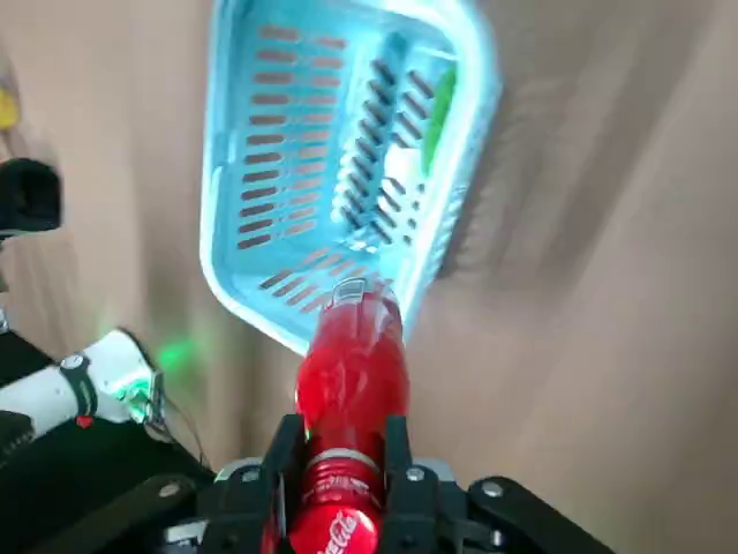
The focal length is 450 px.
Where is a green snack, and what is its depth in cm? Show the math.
Pixel: (442, 91)
Opposite edges: (424, 173), (450, 70)
Apparent size = sqrt((450 - 424)^2 + (173 - 70)^2) = 106 px
Actual size: about 10.8 cm
Depth = focal length * actual size / apparent size = 450 * 10.8 / 106 = 45.8 cm
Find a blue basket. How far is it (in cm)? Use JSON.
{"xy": [321, 193], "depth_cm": 55.6}
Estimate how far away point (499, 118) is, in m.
0.44
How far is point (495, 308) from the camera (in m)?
0.51
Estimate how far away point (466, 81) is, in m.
0.28
